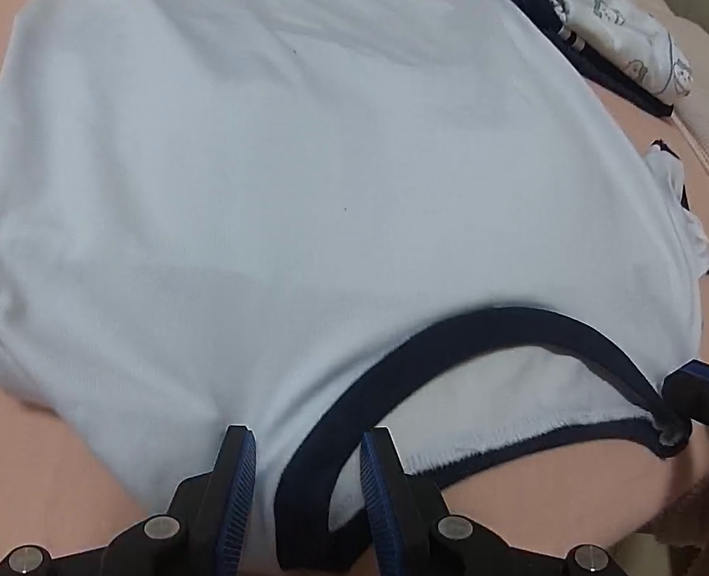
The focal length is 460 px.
Is the spot at (x=370, y=7) out past 10 centimeters from the camera?

Yes.

Compute the norm of the vector from the spot at (x=370, y=7) to the spot at (x=225, y=382). Answer in centimeters. Round it.

Roughly 25 centimeters.

Does the spot at (x=675, y=281) fall at a range of less than 8.5 centimeters from the camera?

No.

Determine the distance from the spot at (x=474, y=514) to the spot at (x=246, y=242). Answer in centimeters. Round it.

Roughly 11 centimeters.

What's the depth to the spot at (x=225, y=382) (centimeters)? Round it.

Roughly 12 centimeters.

Estimate, in the real 3D scene, the distance from the spot at (x=675, y=281) to the spot at (x=187, y=288). Answer in centimeters. Round it.

Roughly 23 centimeters.

State how much farther from the camera the spot at (x=679, y=291) is than the spot at (x=246, y=242). Answer in centimeters. Round it.

Roughly 6 centimeters.

Give me the range from the camera to the spot at (x=187, y=288). Answer in centimeters. Round it.

Roughly 12 centimeters.

